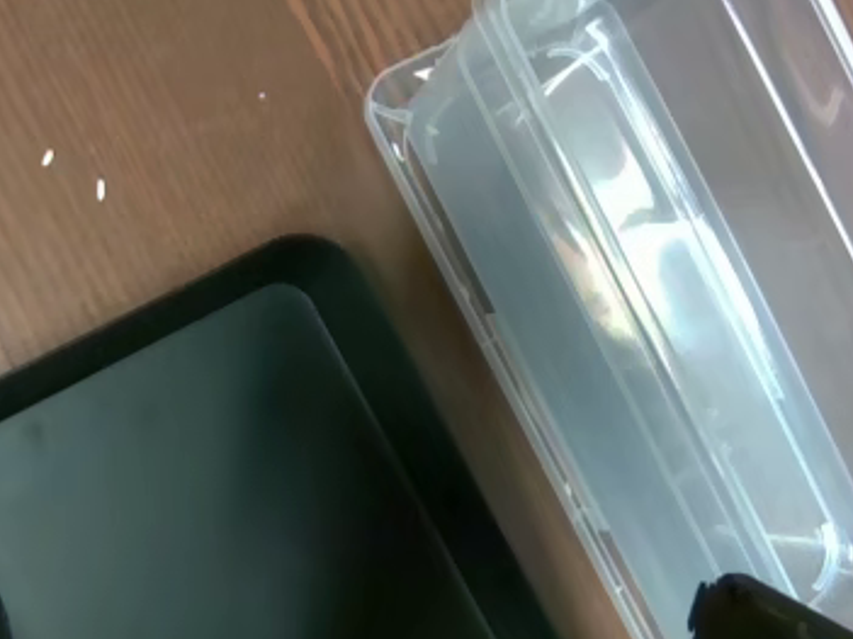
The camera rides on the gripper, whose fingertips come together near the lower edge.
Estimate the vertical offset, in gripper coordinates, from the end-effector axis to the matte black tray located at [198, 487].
Down 10.5 centimeters
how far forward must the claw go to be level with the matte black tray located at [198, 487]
Roughly 16.8 centimeters
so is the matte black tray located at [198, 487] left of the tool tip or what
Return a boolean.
True
